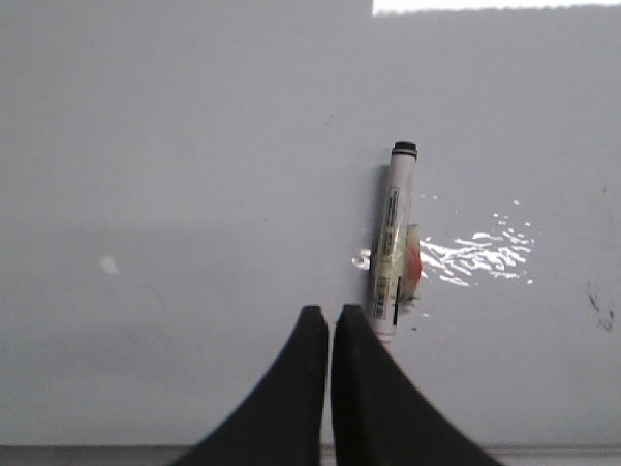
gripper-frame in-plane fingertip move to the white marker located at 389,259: right 3.6 centimeters / down 6.3 centimeters
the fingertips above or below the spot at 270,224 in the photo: below
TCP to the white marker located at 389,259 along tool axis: 16.1 centimeters
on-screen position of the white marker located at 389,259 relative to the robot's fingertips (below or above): above
